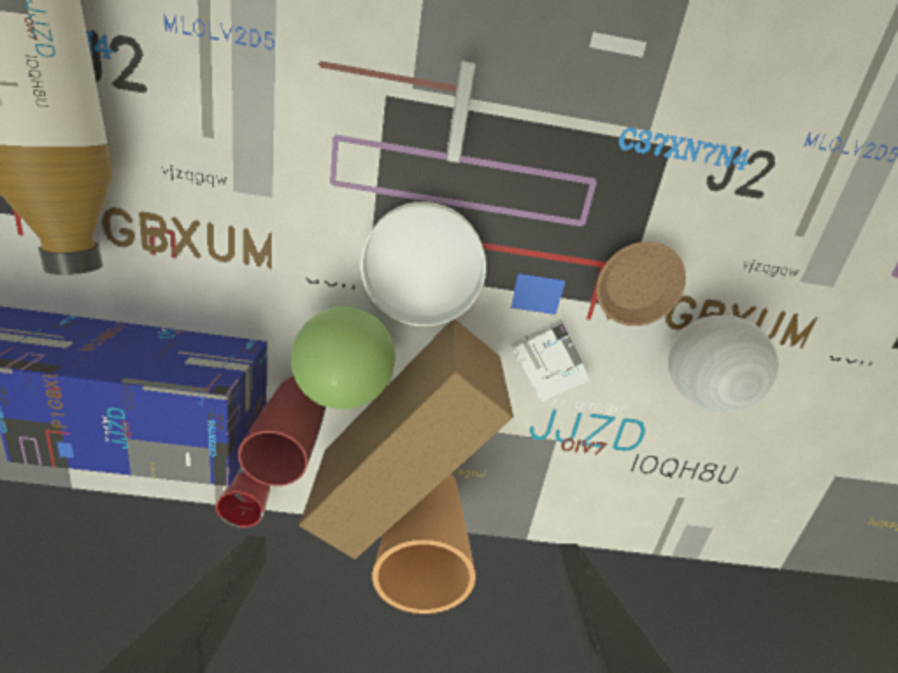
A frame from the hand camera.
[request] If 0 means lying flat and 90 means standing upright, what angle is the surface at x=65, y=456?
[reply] 0 degrees
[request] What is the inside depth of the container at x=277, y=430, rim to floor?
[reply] 0.07 metres
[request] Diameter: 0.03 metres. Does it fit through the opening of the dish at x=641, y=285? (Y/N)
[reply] Y
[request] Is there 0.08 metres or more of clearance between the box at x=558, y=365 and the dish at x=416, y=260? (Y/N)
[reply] N
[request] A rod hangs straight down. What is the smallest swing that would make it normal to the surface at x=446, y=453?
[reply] 0 degrees
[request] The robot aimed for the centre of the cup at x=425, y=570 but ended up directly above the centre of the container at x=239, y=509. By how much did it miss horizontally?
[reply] 0.15 metres
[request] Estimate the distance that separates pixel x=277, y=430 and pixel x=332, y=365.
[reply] 0.05 metres
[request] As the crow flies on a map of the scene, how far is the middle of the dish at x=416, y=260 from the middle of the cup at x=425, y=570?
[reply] 0.19 metres
